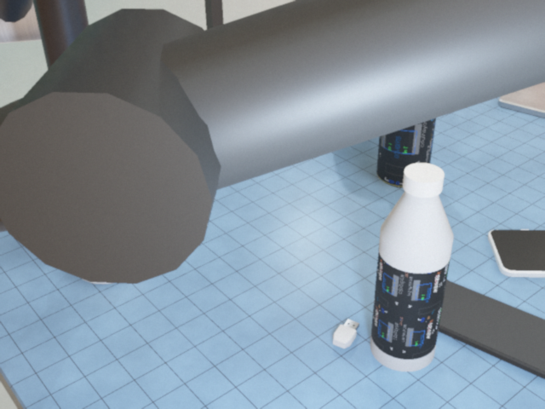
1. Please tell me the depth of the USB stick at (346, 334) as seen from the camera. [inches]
24.5 inches
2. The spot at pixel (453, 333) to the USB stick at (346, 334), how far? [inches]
3.9 inches
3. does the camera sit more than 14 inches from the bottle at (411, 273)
yep
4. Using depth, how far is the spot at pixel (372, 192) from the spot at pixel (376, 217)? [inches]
2.2 inches
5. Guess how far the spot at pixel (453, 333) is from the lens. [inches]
24.6 inches
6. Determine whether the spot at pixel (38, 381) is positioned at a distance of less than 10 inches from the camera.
nope
